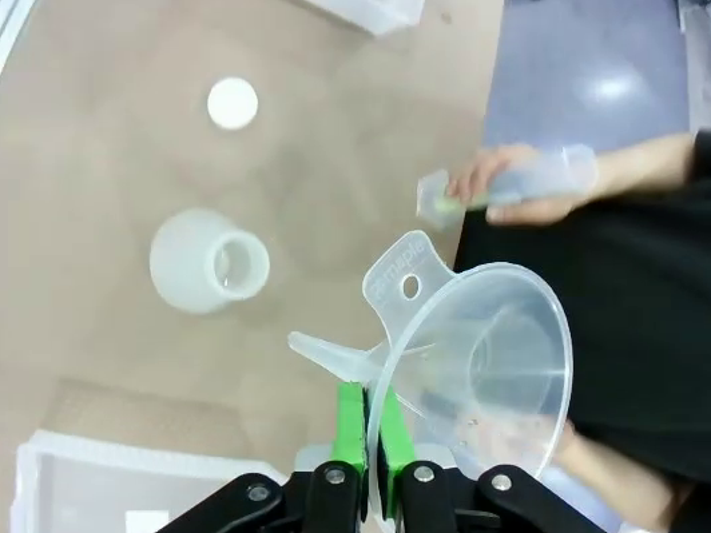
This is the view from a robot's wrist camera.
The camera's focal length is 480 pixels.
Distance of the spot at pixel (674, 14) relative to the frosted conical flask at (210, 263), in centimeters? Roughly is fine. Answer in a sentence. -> The frosted conical flask at (210, 263) and the spot at pixel (674, 14) sit about 390 centimeters from each other.
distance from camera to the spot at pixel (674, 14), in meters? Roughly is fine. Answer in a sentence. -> Seen from the camera, the spot at pixel (674, 14) lies at a depth of 2.70 meters.
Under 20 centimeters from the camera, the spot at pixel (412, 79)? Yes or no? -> No
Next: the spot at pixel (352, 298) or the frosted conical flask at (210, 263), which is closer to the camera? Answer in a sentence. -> Out of the spot at pixel (352, 298) and the frosted conical flask at (210, 263), closest to the camera is the frosted conical flask at (210, 263).
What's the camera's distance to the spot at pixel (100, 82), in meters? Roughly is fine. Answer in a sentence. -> Measured from the camera, the spot at pixel (100, 82) is 0.43 meters away.
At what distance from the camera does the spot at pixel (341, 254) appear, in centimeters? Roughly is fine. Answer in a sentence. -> The spot at pixel (341, 254) appears at a camera distance of 57 centimeters.
